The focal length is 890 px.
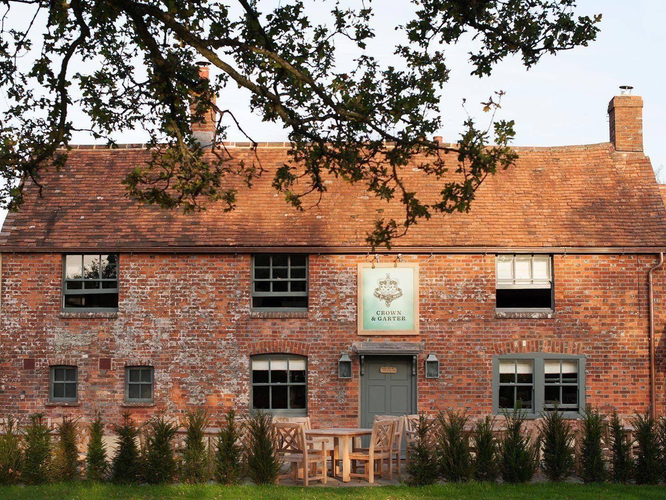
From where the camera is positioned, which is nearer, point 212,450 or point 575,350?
point 212,450

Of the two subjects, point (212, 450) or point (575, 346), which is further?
point (575, 346)

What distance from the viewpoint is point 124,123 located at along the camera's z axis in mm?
12709

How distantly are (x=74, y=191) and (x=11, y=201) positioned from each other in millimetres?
9510

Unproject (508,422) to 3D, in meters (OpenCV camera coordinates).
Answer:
(2.82, 2.78, 14.38)

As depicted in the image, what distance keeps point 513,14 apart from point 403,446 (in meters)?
9.40

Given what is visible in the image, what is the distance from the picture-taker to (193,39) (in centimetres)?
1051

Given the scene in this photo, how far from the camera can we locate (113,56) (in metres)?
12.6

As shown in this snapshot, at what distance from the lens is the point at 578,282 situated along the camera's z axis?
1974 centimetres

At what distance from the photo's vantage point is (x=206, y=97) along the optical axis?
12248 mm

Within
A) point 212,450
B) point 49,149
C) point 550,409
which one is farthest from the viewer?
point 550,409

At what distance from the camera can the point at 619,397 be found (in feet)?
63.4

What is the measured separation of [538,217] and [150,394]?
9.63 meters

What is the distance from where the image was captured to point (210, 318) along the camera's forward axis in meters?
19.7

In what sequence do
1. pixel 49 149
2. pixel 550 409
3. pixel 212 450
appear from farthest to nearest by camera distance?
pixel 550 409 → pixel 212 450 → pixel 49 149

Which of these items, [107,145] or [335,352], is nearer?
[107,145]

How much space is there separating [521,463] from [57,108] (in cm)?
867

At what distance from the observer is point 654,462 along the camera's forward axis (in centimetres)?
1395

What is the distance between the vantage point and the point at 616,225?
20261 mm

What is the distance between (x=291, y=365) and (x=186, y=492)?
6864mm

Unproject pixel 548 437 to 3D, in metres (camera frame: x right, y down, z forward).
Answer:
(3.45, 2.99, 14.32)

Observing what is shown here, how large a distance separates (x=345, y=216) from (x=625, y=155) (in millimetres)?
7391

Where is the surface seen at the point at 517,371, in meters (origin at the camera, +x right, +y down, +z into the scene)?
(4.03, 2.65, 19.56)
